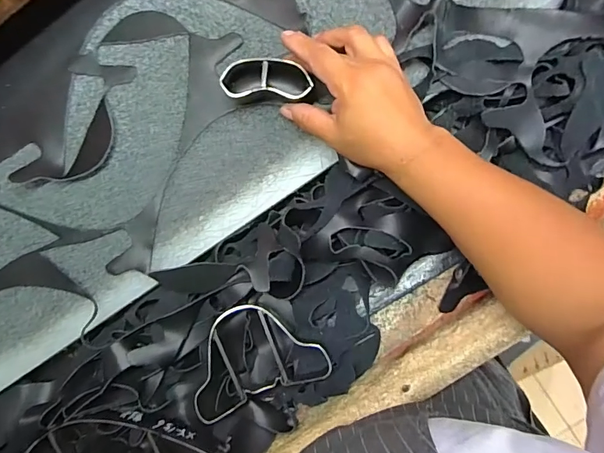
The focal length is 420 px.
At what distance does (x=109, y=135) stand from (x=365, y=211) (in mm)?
256

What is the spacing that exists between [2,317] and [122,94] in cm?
25.2

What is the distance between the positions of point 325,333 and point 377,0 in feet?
1.045

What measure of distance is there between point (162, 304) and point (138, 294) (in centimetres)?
2.7

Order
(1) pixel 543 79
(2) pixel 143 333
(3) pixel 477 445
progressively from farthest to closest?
(2) pixel 143 333
(1) pixel 543 79
(3) pixel 477 445

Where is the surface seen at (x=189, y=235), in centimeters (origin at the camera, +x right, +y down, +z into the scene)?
(-11.0, 0.9, 40.8)

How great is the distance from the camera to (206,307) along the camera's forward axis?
0.422 meters

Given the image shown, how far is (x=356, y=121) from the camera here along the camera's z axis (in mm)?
336

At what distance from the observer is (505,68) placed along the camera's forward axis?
0.387 metres

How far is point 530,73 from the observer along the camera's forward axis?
0.383 m

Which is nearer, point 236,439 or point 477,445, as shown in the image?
point 477,445

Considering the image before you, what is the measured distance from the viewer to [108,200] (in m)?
0.407

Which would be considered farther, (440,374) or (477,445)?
(440,374)

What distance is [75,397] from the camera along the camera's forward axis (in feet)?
1.372

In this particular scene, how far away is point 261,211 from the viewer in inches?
15.95

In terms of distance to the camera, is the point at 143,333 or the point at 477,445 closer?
the point at 477,445

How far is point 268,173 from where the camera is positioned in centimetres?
40.2

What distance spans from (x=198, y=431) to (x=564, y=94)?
1.522ft

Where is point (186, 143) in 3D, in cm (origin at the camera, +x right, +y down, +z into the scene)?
(-11.2, -8.0, 40.3)

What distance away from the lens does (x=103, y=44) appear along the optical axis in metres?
0.398

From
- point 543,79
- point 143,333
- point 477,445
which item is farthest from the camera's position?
point 143,333

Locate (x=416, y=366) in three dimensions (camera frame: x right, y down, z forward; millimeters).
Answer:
(106, 130, 397)

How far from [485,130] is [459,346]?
0.661ft
